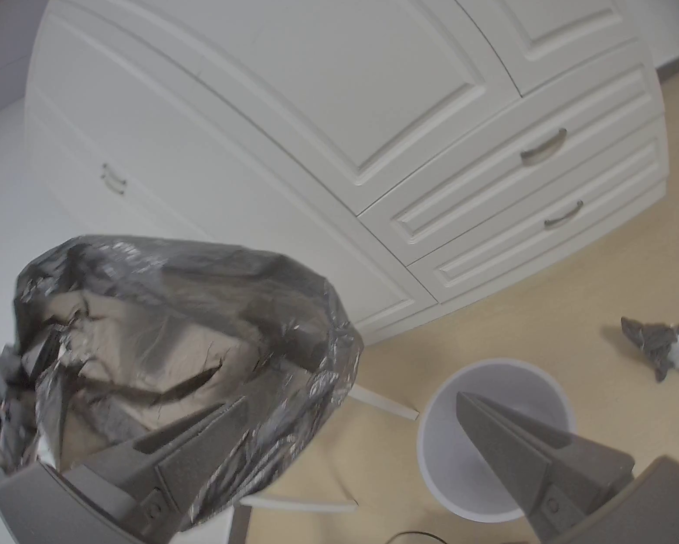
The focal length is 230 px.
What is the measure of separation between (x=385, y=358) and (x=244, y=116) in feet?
2.649

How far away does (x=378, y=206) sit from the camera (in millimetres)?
460

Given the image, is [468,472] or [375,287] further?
[375,287]

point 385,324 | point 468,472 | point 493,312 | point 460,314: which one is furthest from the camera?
point 385,324

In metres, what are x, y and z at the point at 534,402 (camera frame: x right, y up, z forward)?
(0.339, -0.222, 0.273)

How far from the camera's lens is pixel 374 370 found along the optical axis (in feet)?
2.513

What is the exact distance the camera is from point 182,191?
0.491 metres

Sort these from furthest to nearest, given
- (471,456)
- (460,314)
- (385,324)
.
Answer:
(385,324) → (460,314) → (471,456)

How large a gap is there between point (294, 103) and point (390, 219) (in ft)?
0.976

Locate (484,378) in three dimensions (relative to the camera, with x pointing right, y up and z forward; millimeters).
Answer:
(243, -176, 308)

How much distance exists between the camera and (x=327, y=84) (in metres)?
0.318

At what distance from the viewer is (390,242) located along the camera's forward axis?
0.517 meters

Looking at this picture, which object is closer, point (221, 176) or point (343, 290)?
point (221, 176)

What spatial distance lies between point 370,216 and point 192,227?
0.490 m

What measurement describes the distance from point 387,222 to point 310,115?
0.264m

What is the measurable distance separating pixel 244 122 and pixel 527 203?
60.3 centimetres

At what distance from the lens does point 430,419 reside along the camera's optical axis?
307mm

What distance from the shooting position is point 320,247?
1.835 ft

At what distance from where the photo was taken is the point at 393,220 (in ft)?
1.568

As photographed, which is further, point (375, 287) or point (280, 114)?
point (375, 287)

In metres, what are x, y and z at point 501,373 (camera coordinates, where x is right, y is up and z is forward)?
(0.257, -0.158, 0.284)

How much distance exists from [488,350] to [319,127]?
2.125ft

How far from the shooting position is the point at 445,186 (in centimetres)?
40.7
